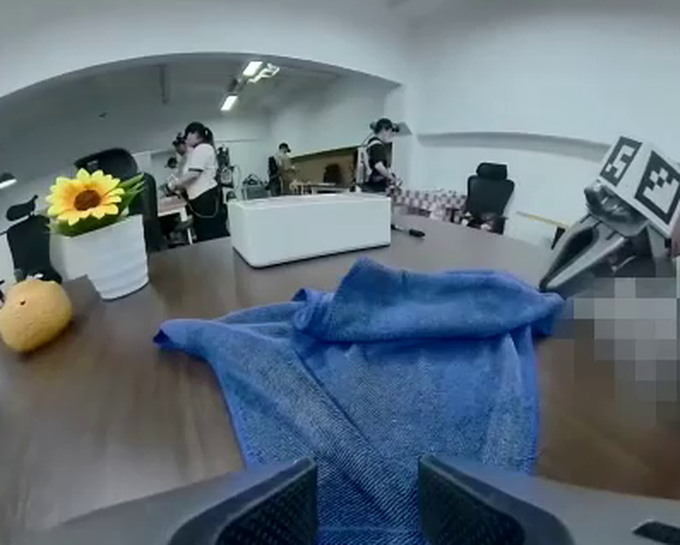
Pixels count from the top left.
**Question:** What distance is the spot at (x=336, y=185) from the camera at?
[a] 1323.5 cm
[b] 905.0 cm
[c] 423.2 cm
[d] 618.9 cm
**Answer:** [c] 423.2 cm

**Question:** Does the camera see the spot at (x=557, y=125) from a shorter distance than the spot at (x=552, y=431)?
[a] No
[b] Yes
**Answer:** [a] No

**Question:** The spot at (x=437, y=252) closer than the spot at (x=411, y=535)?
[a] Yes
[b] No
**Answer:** [b] No

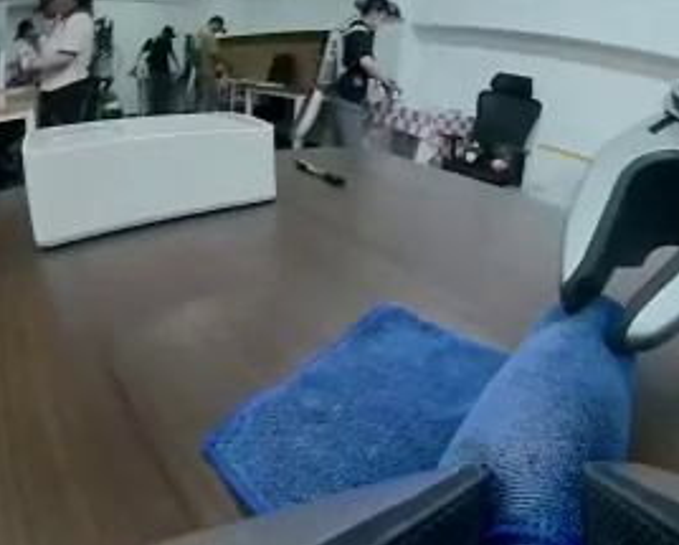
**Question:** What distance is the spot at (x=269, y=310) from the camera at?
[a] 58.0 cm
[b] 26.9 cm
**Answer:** [b] 26.9 cm

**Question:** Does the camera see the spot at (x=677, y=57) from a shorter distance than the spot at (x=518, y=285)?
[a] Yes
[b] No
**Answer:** [b] No

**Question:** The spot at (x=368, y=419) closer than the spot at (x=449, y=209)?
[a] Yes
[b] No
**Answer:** [a] Yes

